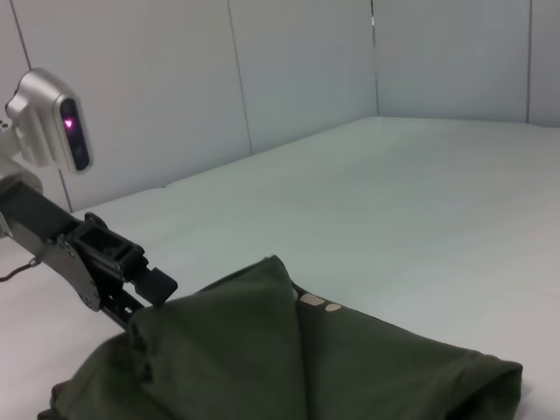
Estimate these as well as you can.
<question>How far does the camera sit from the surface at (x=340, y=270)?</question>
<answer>0.561 meters</answer>
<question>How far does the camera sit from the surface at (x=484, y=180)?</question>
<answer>0.772 meters</answer>
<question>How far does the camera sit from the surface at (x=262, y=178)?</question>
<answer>0.953 meters</answer>
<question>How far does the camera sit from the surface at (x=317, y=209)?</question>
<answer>0.755 meters</answer>
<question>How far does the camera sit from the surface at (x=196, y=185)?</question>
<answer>0.966 meters</answer>
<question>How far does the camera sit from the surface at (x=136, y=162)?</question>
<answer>0.977 meters</answer>
